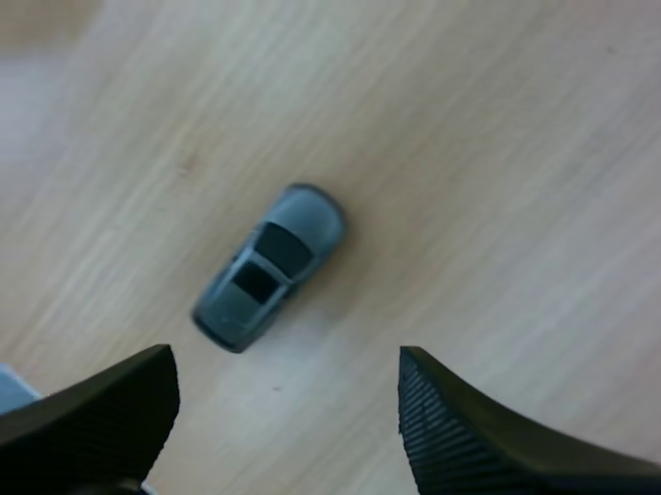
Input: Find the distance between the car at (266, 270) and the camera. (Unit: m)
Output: About 0.137 meters.
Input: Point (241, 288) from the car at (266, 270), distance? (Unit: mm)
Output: That's roughly 11 millimeters.
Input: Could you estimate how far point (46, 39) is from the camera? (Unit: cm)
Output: The depth is 15.1 centimeters.
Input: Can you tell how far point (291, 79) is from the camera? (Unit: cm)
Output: Point (291, 79) sits about 14.6 centimeters away.
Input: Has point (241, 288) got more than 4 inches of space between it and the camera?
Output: yes
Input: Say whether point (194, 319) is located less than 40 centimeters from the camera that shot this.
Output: yes
